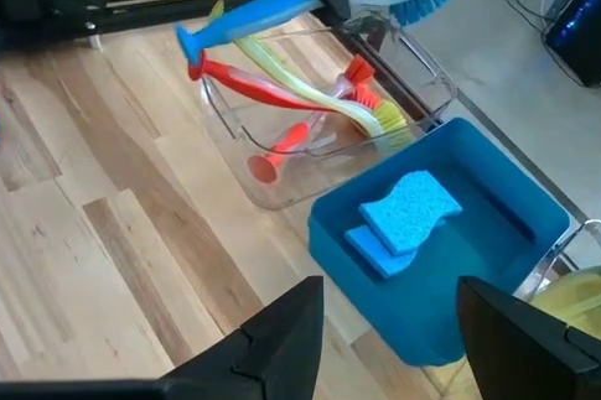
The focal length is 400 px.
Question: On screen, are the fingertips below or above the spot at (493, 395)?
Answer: Above

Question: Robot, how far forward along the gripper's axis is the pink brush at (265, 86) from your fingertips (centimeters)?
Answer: Roughly 30.2cm

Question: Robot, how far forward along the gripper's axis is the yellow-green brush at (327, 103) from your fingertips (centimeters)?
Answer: Roughly 35.3cm

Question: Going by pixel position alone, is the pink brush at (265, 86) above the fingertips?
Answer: Yes

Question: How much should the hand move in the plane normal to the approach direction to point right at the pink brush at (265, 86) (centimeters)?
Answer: 9.9cm left, 4.2cm up

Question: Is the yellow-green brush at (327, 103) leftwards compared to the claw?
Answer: Yes

